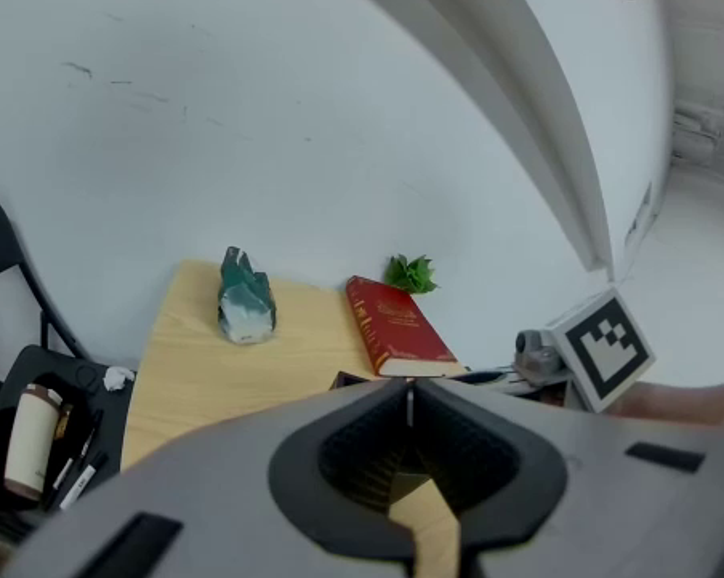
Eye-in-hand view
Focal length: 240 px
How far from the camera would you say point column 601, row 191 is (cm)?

In camera coordinates, point column 601, row 191 has a depth of 62.6 cm.

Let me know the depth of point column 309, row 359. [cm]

From where the picture was taken, point column 309, row 359 is about 39.2 cm away.

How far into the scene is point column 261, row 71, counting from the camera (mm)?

From where the picture was taken, point column 261, row 71 is about 315 mm away.

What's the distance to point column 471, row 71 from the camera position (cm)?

The depth of point column 471, row 71 is 40.3 cm.

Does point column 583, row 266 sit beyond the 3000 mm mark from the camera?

no

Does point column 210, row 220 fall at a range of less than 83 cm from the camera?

yes

